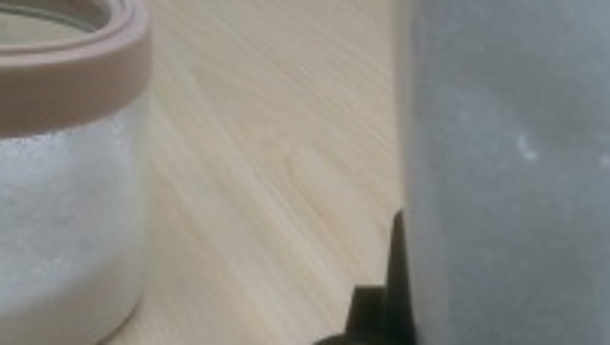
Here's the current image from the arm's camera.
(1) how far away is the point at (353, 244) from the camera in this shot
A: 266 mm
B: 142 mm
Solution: A
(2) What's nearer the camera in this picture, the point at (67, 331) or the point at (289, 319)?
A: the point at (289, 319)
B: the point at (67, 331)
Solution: B
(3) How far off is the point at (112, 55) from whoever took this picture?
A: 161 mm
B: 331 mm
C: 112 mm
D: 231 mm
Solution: A
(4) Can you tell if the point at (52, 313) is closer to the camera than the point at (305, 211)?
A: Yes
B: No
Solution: A
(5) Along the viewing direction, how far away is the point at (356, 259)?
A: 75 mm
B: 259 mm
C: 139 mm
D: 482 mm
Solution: B
